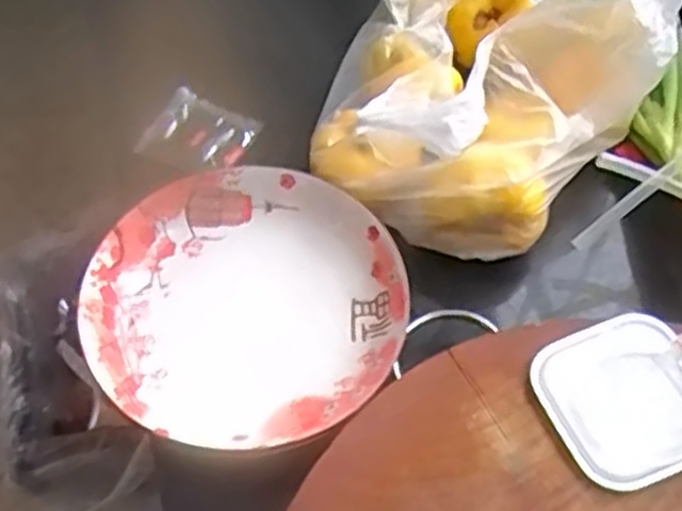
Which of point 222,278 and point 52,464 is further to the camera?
point 52,464

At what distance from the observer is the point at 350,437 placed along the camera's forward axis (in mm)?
461

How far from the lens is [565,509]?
1.436 ft

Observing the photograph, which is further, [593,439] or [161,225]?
[161,225]

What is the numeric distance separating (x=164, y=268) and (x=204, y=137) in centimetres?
13.9

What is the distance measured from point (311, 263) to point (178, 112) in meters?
0.184

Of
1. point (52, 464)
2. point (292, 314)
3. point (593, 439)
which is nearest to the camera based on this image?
point (593, 439)

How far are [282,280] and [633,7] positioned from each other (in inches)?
10.80

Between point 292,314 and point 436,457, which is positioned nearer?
point 436,457

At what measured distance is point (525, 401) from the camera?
1.550 ft

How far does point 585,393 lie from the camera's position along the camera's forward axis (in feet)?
1.525

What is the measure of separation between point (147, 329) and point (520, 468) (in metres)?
0.251

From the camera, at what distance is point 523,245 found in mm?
557

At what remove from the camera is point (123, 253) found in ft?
1.800

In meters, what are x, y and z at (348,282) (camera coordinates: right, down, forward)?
(0.005, 0.018, 0.550)

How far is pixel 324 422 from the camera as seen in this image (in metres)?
0.481

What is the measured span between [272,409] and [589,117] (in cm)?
29.2

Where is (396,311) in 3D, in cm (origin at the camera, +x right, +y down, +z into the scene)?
(3.5, 3.5, 51.8)

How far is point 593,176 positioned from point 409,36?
165 mm

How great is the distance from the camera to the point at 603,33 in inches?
20.66

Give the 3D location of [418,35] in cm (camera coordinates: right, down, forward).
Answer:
(5.4, -15.5, 60.2)

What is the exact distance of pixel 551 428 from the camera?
1.518 feet

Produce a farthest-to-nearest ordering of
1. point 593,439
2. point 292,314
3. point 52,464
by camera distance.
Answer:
point 52,464 → point 292,314 → point 593,439
